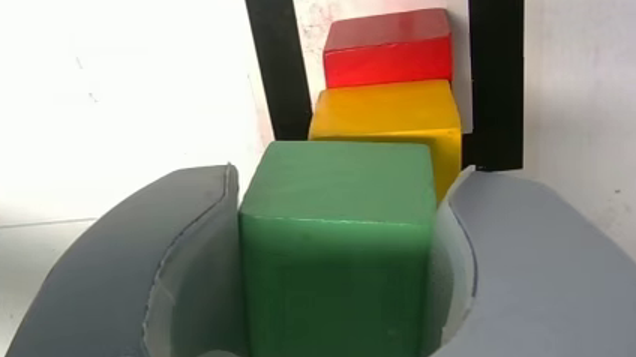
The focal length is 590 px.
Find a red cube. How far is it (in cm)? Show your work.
Location: (389, 47)
Opposite edges: (322, 51), (452, 44)
Size in pixels = sqrt((452 - 322)^2 + (51 - 44)^2) = 130 px
Physical size: about 4.0 cm
Distance = focal length * physical size / size in pixels = 590 * 4.0 / 130 = 18.2 cm
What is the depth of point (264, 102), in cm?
24.1
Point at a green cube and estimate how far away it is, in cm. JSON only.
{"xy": [338, 255], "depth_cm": 11.5}
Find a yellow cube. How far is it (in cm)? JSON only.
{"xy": [392, 122], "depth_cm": 16.1}
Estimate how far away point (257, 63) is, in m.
0.23
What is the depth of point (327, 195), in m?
0.12
